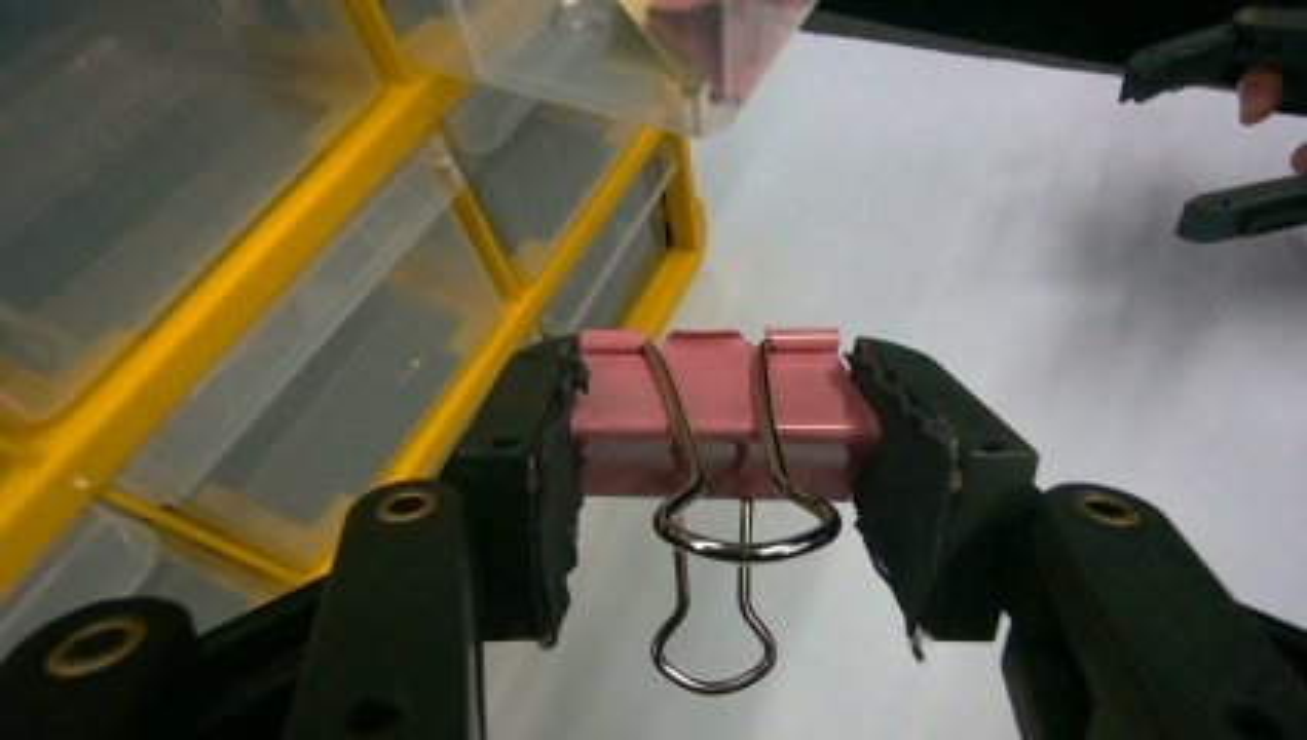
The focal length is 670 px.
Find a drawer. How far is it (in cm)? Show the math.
Position in the image: (285, 436)
Endpoints: (212, 526), (461, 235)
Size in pixels = √((461 − 212)² + (526 − 235)²) = 383 px
Real size ≈ 10.9 cm
Depth = focal length × real size / size in pixels = 670 × 10.9 / 383 = 19.1 cm
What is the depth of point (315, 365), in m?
0.184
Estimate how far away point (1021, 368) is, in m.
0.347
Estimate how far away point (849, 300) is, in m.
0.384
